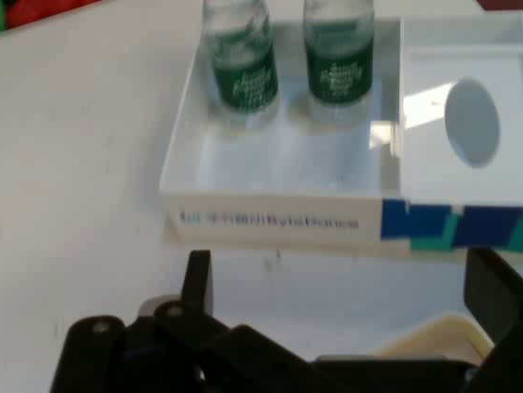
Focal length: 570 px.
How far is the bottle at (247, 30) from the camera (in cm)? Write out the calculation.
Physical size ≈ 5.8 cm
Opposite edges: (205, 39), (270, 26)
Size in pixels = √((270 - 205)² + (39 - 26)²) = 66 px
Depth = focal length · physical size / size in pixels = 570 · 5.8 / 66 = 50.1 cm
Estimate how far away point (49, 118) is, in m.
0.65
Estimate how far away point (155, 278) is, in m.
0.51
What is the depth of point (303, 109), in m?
0.59
